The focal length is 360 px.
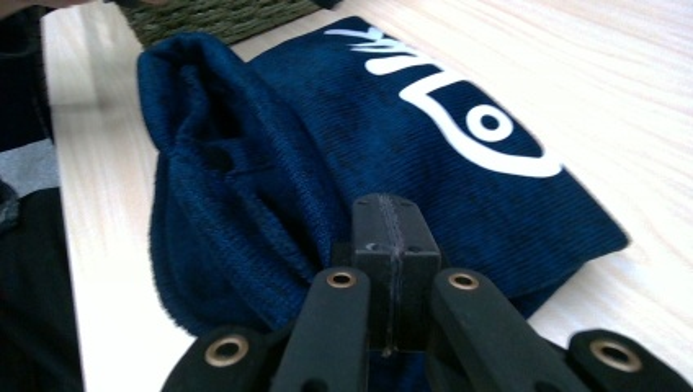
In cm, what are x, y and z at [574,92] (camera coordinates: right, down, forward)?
(15.0, -6.9, 23.0)

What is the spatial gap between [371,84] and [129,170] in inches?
7.17

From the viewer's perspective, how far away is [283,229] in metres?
0.113

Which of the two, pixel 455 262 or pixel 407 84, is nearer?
pixel 455 262

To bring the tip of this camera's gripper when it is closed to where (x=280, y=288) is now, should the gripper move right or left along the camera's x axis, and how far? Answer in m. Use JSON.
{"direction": "left", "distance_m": 0.027}

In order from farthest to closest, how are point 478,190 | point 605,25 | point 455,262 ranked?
point 605,25 > point 478,190 > point 455,262

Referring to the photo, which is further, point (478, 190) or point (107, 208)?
point (107, 208)

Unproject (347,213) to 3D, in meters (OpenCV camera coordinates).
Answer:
(0.001, 0.005, 0.118)

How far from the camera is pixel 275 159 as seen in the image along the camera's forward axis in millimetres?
125

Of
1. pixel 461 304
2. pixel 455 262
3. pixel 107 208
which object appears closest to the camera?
pixel 461 304

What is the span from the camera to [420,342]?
80 millimetres

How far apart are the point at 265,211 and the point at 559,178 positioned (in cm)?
11.9

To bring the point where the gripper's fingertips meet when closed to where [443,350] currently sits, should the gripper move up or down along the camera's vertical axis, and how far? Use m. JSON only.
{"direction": "down", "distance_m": 0.022}

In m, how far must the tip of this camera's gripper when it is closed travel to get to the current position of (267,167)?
0.045

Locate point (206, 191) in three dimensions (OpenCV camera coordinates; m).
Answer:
(-0.046, -0.002, 0.119)

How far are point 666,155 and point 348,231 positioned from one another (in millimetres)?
193

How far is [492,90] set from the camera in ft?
0.789

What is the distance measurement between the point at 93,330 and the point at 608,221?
0.779 feet

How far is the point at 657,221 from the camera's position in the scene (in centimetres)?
16.9

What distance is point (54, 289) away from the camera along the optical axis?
262mm

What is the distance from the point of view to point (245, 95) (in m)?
0.140

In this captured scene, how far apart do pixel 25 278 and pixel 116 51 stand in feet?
0.742

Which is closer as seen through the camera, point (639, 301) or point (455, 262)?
point (455, 262)

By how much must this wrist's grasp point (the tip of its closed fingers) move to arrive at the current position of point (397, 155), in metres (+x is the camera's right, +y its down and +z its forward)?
(0.010, -0.023, 0.016)

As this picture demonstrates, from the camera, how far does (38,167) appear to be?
3.304 ft

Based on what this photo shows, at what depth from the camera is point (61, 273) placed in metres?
0.267

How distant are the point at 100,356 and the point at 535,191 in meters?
0.207
